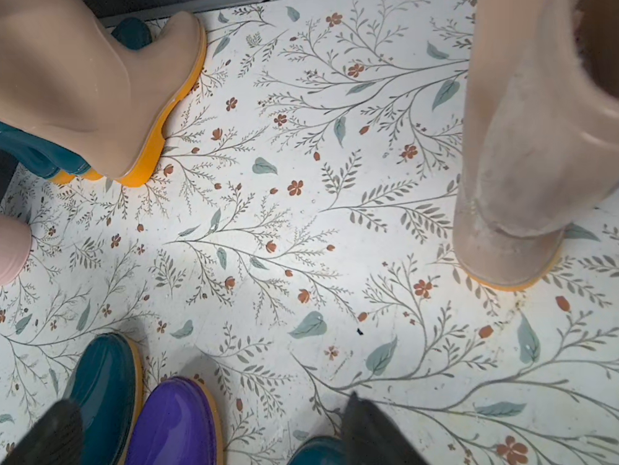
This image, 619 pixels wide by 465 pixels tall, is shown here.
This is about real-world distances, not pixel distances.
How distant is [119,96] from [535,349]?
1.383 ft

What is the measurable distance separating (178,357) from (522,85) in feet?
1.226

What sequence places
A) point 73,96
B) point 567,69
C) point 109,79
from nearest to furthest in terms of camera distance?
point 567,69
point 73,96
point 109,79

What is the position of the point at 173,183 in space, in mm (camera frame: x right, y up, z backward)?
(-165, 54, -476)

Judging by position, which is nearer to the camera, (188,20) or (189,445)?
(189,445)

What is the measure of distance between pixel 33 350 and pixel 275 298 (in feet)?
1.067

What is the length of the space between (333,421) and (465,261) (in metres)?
0.151

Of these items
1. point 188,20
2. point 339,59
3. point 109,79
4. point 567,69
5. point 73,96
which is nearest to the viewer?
point 567,69

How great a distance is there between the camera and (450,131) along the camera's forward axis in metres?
0.391

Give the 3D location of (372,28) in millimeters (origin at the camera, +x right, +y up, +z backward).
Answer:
(64, 203, -450)

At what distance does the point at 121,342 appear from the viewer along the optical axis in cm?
39.8

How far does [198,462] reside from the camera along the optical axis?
337 millimetres

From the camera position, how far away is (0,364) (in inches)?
19.01

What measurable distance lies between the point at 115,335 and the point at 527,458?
0.342 m

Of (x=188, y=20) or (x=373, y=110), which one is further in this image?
(x=188, y=20)

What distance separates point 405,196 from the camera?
0.387 m

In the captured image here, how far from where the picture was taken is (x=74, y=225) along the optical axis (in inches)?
20.18

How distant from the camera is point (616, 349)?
319 millimetres

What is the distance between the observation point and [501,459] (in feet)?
1.045

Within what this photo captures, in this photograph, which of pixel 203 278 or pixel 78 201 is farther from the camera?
pixel 78 201

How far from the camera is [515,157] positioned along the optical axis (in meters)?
0.141

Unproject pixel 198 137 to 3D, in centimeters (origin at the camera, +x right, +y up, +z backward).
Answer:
(-13.7, 10.8, -48.4)
